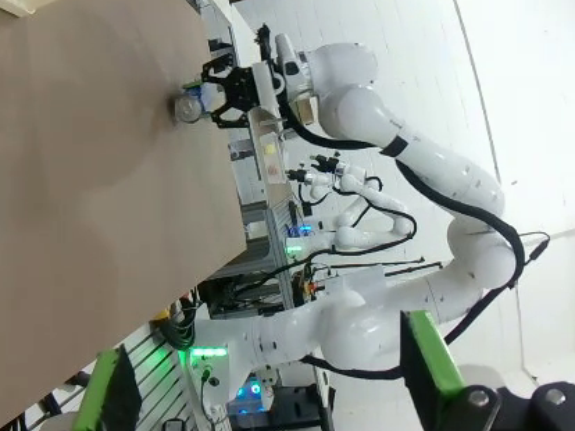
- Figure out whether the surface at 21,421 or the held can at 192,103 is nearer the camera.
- The surface at 21,421, by the look of it.
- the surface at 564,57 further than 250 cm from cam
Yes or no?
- yes
